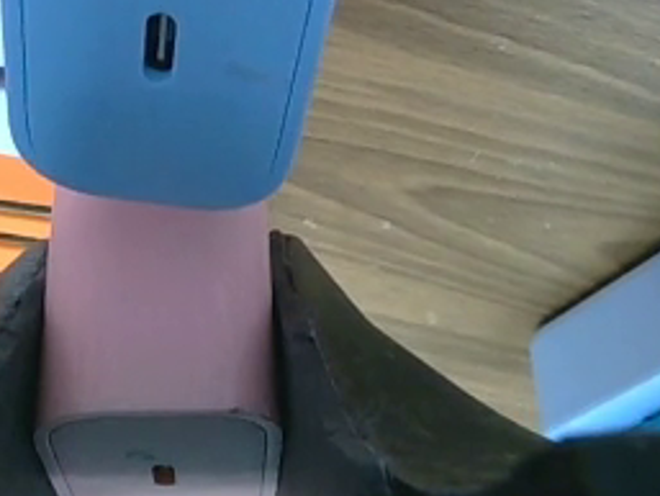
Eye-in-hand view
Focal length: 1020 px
* **distance the pink plug located at x=163, y=350 to pixel x=178, y=83:** 3.8 cm
* **further back: the blue plug located at x=178, y=8 or the pink plug located at x=163, y=350:** The pink plug
* **measured depth of pixel x=653, y=301:** 21.9 cm
* **Euclidean the blue plug located at x=178, y=8–pixel x=26, y=325:** 4.8 cm
* **estimated depth of pixel x=258, y=140:** 9.2 cm
